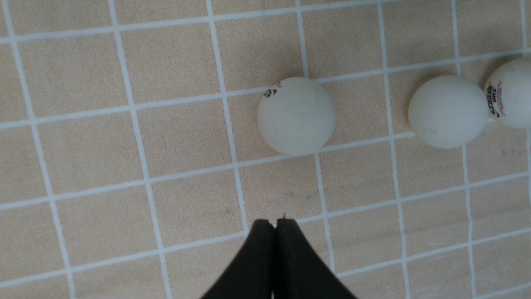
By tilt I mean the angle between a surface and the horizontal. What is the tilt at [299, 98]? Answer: Approx. 30°
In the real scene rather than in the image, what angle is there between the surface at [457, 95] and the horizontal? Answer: Approx. 34°
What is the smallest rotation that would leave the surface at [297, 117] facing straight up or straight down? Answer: Approx. 15°
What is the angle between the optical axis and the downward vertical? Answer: Approx. 13°
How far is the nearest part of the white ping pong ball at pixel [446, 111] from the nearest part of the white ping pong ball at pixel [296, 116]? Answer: Approx. 5 centimeters
